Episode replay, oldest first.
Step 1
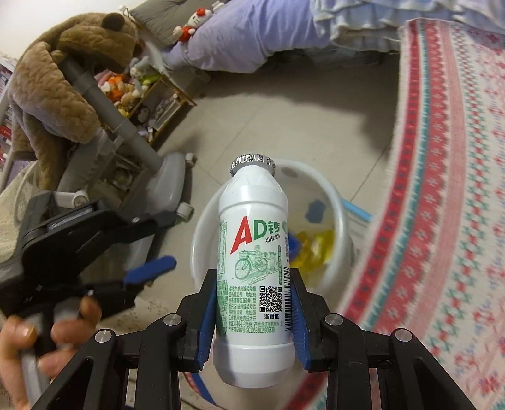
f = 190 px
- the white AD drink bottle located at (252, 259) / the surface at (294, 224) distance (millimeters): 278
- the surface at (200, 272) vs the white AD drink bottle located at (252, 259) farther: surface at (200, 272)
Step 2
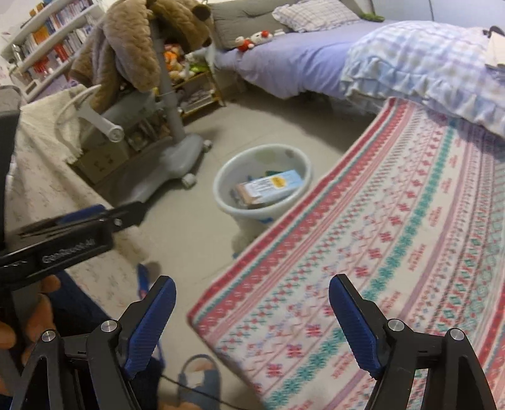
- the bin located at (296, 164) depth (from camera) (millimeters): 428
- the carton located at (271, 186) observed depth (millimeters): 393
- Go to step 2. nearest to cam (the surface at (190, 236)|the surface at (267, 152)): surface at (267, 152)
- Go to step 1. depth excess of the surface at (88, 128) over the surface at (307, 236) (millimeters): 149
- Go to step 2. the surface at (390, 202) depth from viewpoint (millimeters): 253
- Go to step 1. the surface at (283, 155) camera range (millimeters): 702
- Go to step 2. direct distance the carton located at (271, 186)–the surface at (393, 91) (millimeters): 394
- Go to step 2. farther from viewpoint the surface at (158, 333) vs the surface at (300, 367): surface at (300, 367)
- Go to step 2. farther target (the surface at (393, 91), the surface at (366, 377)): surface at (393, 91)
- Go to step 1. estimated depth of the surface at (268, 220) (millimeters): 102
